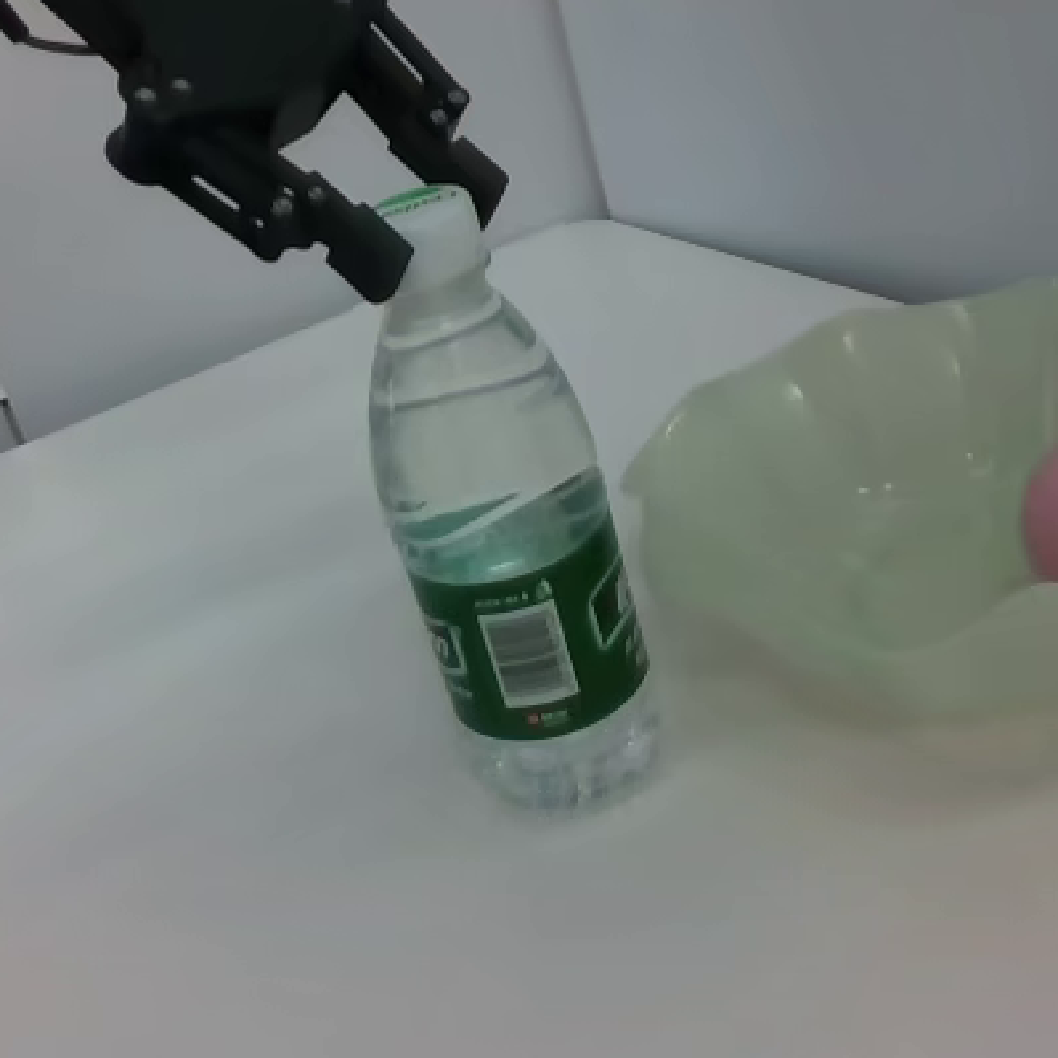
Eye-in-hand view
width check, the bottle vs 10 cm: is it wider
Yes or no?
no
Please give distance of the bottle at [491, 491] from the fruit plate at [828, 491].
16.2 cm
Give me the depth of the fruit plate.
55.0 cm
